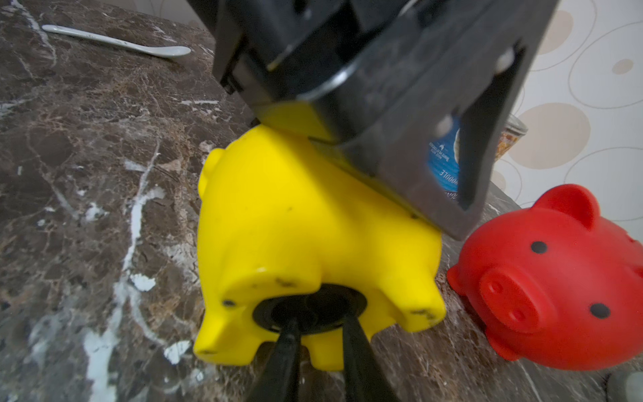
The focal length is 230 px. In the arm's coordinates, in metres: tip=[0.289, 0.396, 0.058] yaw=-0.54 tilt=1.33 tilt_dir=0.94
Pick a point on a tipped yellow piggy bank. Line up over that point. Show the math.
Tipped yellow piggy bank: at (295, 223)
Where the gripper would land: (321, 328)
Error right in the image ≈ -0.026 m
Error up in the image ≈ 0.010 m
Image right, in the arm's axes = (cos(yaw), sin(yaw)) = (cos(-0.54), sin(-0.54)) = (0.858, -0.514)
Image up, in the arm's axes = (-sin(yaw), cos(yaw)) = (0.514, 0.858)
Move = error right · image right + error up · image up = -0.026 · (0.858, -0.514) + 0.010 · (0.514, 0.858) = (-0.017, 0.022) m
New position = tip + move = (0.289, 0.396) + (-0.017, 0.022) = (0.272, 0.418) m
Length of the move = √((-0.017)² + 0.022²) = 0.028 m
Already lined up (within 0.02 m)? 0.028 ≥ 0.02, so no
